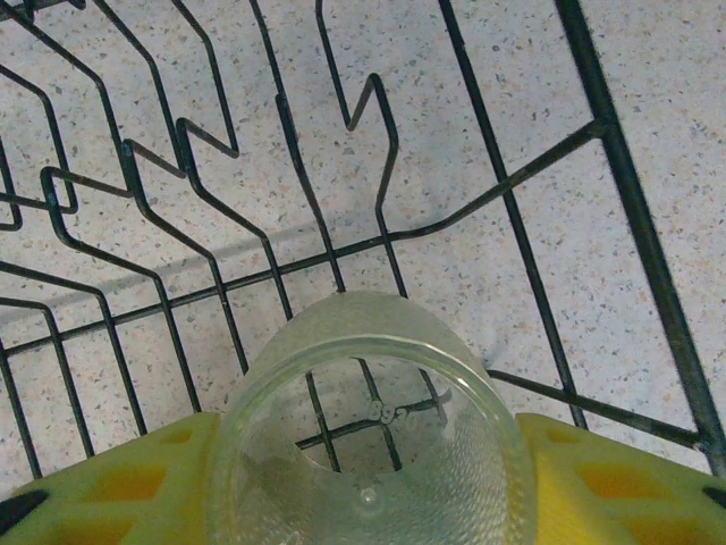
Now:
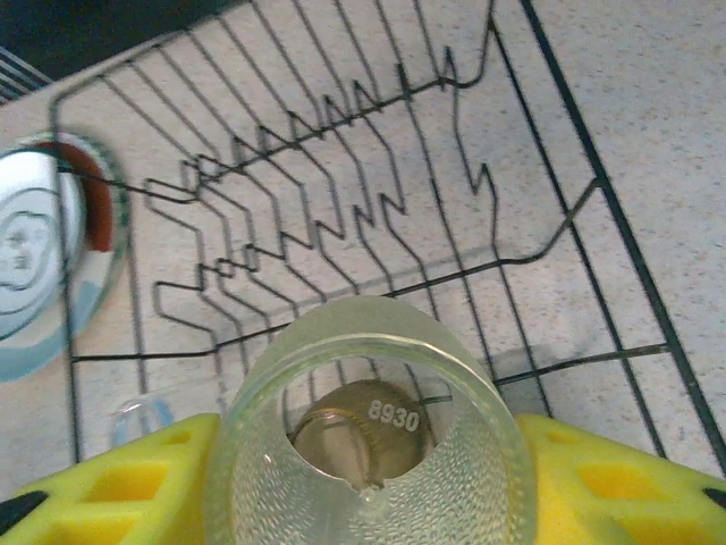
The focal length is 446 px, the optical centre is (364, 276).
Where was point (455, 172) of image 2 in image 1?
[317, 88]
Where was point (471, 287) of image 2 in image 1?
[343, 270]
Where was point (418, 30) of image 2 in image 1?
out of view
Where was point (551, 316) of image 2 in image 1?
[453, 310]
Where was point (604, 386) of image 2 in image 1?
[516, 401]
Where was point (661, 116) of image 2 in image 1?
[598, 32]
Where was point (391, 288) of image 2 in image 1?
[221, 272]
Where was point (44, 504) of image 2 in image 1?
on the gripper
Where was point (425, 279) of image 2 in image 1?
[274, 258]
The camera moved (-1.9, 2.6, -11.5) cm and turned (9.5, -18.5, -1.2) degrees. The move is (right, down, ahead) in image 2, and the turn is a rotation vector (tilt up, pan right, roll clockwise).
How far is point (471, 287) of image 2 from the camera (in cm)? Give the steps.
Match in image 1: (343, 270)
Lens distortion: small
With the camera's turn undone = (343, 270) rotated by (-9.5, 18.5, 1.2) degrees = (491, 347)
Shift in y = 347 - 287 = 60 px
Pixels from centre = 347 - 276 = 71 px
Depth = (focal length * move down - pixels from centre * move ahead) / shift = (446 * 2.6 - 71 * (-11.5)) / 60 = (1159.6 - (-816.5)) / 60 = 1976.1 / 60 = 32.9 cm
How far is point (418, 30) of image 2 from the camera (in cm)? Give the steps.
Match in image 1: out of view, so can't triangulate
Depth by eye ≈ 37.7 cm
